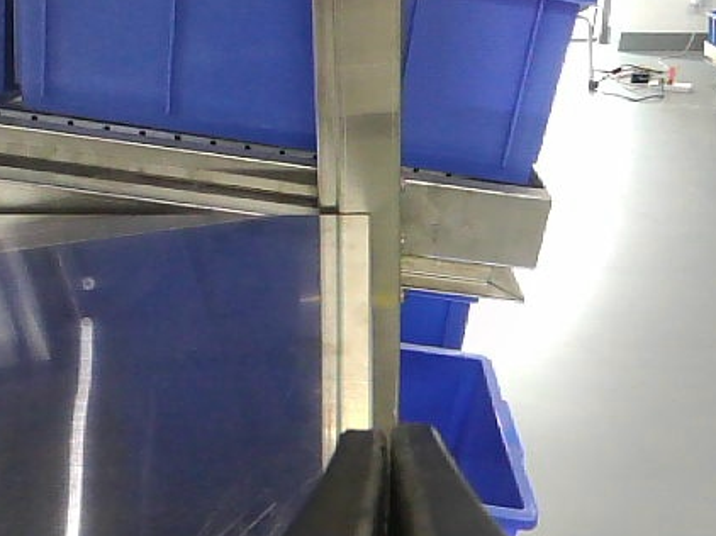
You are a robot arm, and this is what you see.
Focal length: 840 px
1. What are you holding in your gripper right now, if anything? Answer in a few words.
Nothing, it's empty
2. What's the distance to the floor at (693, 324) from the camera position? I need it in inches. Tell me briefly.
The depth is 83.0 inches.
3. Going by depth from the camera, is point (484, 465) the nearer one relative to point (307, 368)?
no
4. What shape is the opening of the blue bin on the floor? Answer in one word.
Rectangular
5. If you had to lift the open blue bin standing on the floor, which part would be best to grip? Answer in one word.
Rim
6. Estimate the distance that separates the floor at (693, 324) and point (694, 289). I need it in inches. Tell me briefly.
About 8.3 inches apart.
